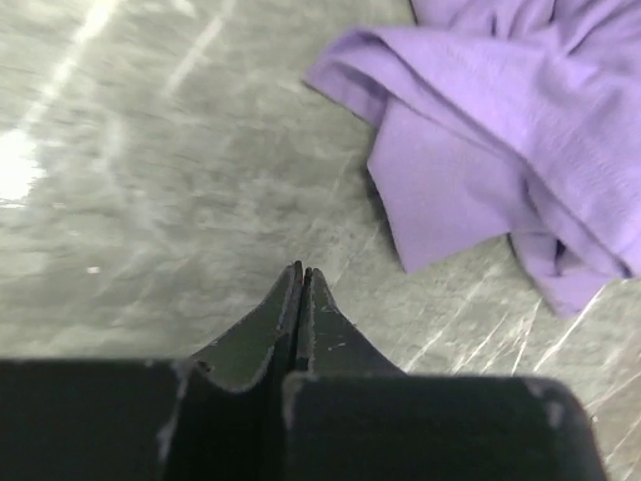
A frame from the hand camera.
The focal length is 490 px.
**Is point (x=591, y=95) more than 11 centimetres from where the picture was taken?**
Yes.

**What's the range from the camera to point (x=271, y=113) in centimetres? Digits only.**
18.4

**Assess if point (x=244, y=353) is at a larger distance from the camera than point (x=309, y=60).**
No.

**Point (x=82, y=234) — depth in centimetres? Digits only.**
17.3

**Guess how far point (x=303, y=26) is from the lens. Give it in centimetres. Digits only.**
17.8

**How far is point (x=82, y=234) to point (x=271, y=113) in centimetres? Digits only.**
8.1

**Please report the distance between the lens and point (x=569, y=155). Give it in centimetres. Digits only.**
17.7

